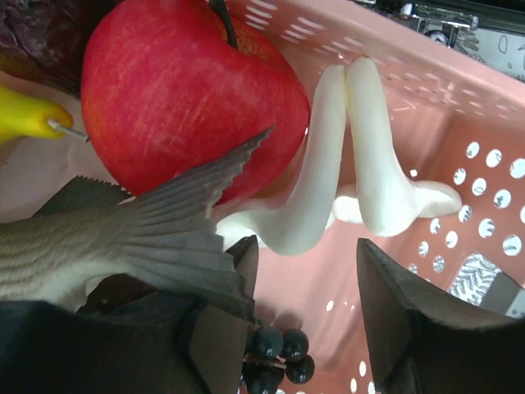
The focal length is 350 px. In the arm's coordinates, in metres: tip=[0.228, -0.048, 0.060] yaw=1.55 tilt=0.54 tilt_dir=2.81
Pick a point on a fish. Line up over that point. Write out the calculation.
Fish: at (39, 258)
Spot straight below the gripper: (290, 203)
Error right in the picture ≈ -0.082 m
Error up in the picture ≈ 0.019 m (measured in the arm's xy plane; from this camera angle, the point appears below the landing spot)
Picture right, in the arm's axes = (cos(yaw), sin(yaw)) = (cos(1.55), sin(1.55)) = (0.021, 1.000)
Picture up, in the arm's axes = (-sin(yaw), cos(yaw)) = (-1.000, 0.021)
Move = error right * picture right + error up * picture up = -0.082 * (0.021, 1.000) + 0.019 * (-1.000, 0.021) = (-0.021, -0.082) m
Target = tip + move = (0.228, -0.048) + (-0.021, -0.082) = (0.207, -0.130) m
Length of the move = sqrt((-0.021)^2 + (-0.082)^2) = 0.085 m
Lined up before the move (within 0.02 m)? 0.085 >= 0.02, so no
